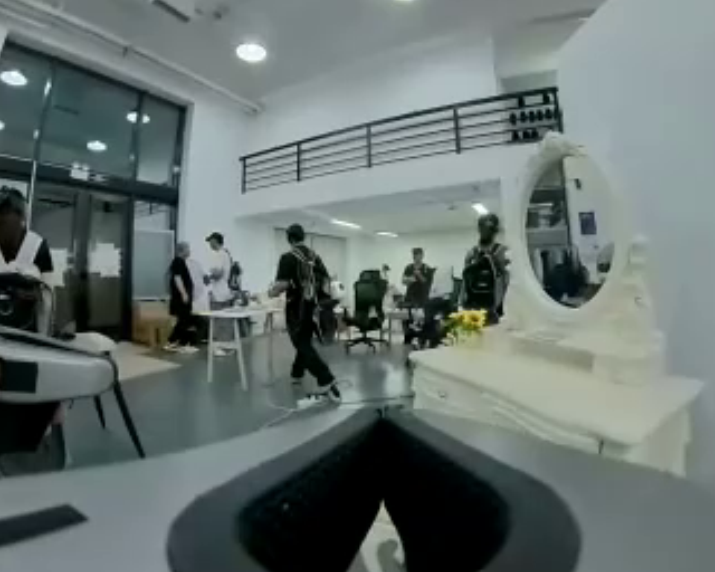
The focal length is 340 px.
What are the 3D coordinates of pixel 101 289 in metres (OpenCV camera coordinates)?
(-3.983, 0.143, 4.665)

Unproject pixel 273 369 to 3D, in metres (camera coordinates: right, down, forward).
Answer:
(-0.977, 0.985, 3.917)

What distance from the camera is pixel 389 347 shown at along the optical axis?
4868mm

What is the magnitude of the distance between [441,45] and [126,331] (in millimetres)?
6979

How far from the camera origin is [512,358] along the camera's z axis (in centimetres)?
120.4

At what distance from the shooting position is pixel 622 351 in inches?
32.61

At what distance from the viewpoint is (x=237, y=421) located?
2.56 meters

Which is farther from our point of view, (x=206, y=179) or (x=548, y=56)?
(x=206, y=179)

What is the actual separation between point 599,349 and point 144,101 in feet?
22.91

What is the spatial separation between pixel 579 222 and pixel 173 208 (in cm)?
630.7

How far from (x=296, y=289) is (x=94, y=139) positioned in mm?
4466

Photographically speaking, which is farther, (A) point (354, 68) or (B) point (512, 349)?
(A) point (354, 68)

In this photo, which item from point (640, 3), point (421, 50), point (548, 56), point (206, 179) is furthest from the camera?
point (206, 179)

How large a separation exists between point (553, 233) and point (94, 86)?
6.59m

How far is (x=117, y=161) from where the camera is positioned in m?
4.72

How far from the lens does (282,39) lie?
4.82m

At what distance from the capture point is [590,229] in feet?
3.37

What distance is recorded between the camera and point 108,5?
3347 millimetres

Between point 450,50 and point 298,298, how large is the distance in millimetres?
4694

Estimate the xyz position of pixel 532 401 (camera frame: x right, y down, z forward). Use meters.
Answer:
(0.452, 0.312, 0.810)

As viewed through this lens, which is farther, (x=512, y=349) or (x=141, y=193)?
(x=141, y=193)

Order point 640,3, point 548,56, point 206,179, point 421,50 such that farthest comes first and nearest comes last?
point 206,179 > point 421,50 > point 548,56 > point 640,3

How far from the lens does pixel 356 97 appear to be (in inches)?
211.92
